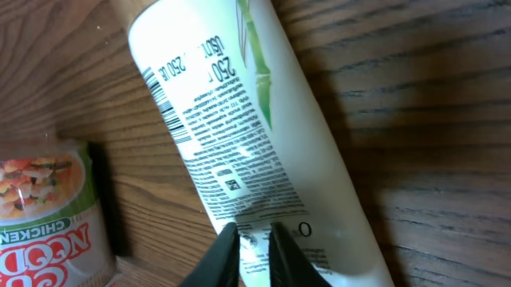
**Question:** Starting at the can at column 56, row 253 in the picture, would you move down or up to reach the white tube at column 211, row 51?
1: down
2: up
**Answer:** 2

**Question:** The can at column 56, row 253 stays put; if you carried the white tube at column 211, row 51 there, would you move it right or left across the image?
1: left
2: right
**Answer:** 1

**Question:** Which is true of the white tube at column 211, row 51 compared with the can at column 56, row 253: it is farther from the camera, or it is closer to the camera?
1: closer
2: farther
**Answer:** 1

